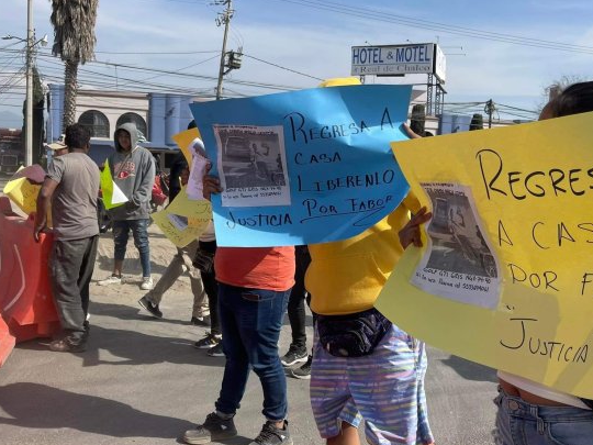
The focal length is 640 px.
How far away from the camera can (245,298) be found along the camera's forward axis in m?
3.50

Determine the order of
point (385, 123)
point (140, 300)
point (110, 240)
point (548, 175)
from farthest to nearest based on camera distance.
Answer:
1. point (110, 240)
2. point (140, 300)
3. point (385, 123)
4. point (548, 175)

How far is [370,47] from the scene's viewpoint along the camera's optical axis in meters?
41.5

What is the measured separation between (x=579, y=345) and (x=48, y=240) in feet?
16.1

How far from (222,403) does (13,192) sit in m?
3.60

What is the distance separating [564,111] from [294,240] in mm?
1039

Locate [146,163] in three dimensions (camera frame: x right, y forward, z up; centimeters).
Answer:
(-191, 805, 75)

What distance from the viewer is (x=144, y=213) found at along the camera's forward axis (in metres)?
7.95

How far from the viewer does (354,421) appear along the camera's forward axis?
102 inches

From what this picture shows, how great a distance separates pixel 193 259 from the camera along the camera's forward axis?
18.0ft

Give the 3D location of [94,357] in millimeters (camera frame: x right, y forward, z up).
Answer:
(-1673, 5260, -1121)

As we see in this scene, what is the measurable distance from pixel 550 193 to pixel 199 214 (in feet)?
10.5

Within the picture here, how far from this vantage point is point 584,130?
5.02 feet

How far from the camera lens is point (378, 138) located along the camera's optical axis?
2.39 metres

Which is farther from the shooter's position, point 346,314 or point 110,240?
point 110,240

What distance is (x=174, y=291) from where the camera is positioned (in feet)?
26.3

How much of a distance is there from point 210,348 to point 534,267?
164 inches

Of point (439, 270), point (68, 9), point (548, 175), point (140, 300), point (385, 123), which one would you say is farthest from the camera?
point (68, 9)

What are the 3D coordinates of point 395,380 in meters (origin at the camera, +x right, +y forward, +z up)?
(0.38, 2.47, -0.61)

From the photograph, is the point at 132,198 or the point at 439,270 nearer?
the point at 439,270

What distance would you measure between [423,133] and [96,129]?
42.6m

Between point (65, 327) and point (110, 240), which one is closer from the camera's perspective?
point (65, 327)

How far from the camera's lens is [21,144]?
5047 cm
